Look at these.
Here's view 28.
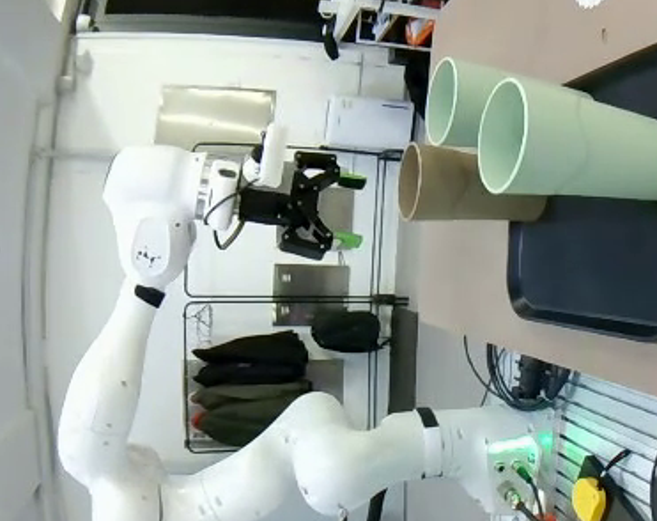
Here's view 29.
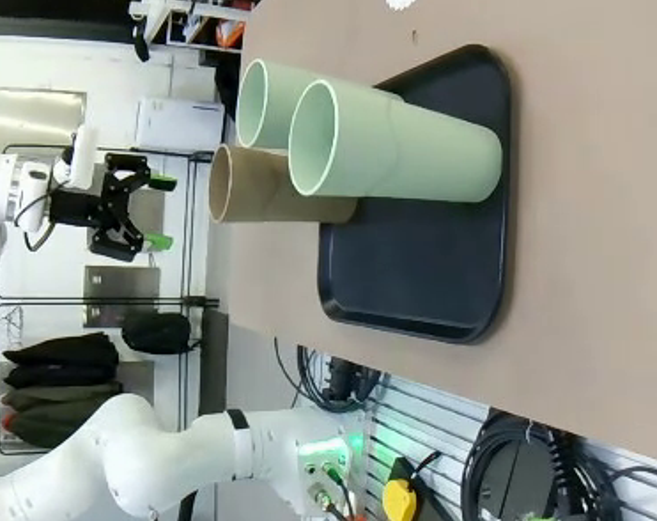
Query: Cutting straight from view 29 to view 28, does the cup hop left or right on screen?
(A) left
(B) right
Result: B
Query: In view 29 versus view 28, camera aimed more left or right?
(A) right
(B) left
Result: A
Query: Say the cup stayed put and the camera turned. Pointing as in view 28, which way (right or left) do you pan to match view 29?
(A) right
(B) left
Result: A
